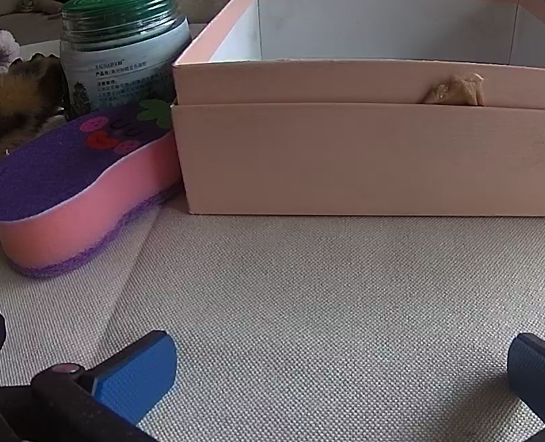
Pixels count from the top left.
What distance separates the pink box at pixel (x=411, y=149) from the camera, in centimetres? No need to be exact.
Around 19 centimetres
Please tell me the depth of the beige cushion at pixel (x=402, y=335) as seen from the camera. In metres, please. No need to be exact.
Around 0.16 metres
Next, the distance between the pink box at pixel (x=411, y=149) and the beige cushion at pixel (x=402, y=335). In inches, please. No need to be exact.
Around 3 inches
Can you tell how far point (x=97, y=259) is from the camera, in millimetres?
Around 202 millimetres
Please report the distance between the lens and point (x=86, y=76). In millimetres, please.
Around 247 millimetres
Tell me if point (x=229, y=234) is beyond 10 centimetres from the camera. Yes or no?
Yes
